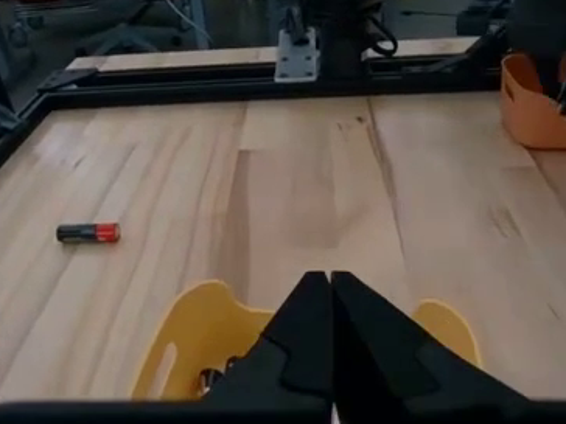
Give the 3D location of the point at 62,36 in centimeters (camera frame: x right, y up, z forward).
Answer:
(-153.1, 122.0, 345.7)

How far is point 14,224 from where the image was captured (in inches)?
17.14

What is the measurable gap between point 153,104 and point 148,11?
9.806 ft

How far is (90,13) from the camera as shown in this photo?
3.355 meters

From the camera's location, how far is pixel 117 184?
0.478m

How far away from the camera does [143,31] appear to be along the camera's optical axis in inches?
126.41

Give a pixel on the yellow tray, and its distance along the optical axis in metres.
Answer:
(185,331), 0.281 metres

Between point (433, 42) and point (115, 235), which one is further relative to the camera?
point (433, 42)

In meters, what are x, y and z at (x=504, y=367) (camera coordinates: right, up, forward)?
(0.129, -0.090, 0.293)

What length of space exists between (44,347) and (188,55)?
0.522 meters

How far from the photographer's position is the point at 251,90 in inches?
23.76

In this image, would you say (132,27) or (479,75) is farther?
(132,27)

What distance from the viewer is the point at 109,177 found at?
48.7 cm

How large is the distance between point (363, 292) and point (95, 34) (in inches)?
143.39

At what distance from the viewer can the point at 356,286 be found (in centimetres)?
9.6

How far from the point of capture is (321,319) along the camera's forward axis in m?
0.080

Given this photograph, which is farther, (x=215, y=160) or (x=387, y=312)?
(x=215, y=160)

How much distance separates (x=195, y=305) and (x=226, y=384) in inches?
9.00
